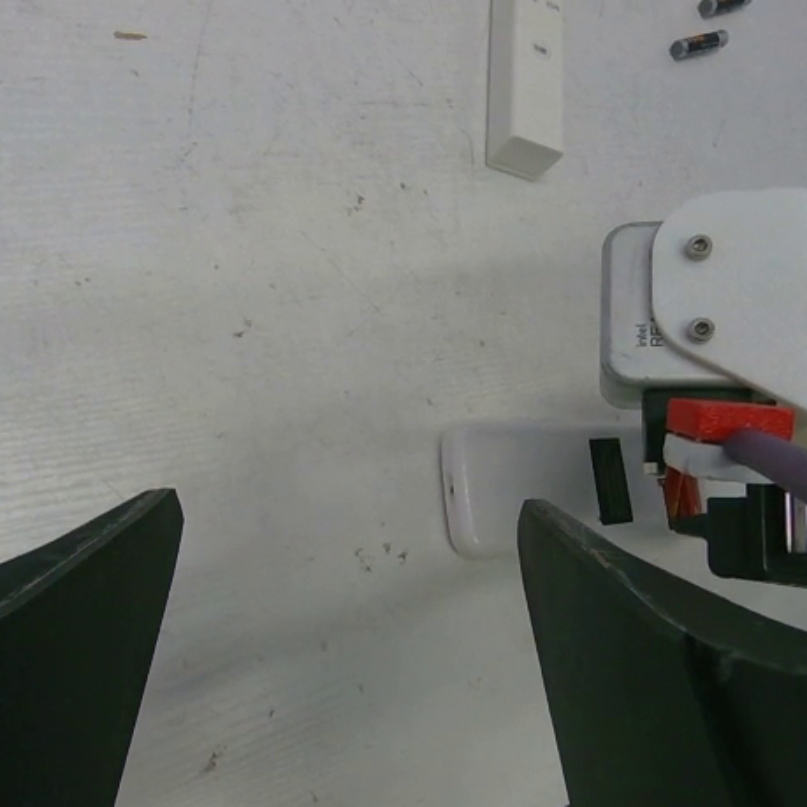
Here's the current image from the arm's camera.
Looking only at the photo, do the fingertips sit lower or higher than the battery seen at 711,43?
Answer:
Lower
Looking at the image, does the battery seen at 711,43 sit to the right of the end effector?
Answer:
Yes
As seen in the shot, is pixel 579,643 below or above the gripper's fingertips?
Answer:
Below
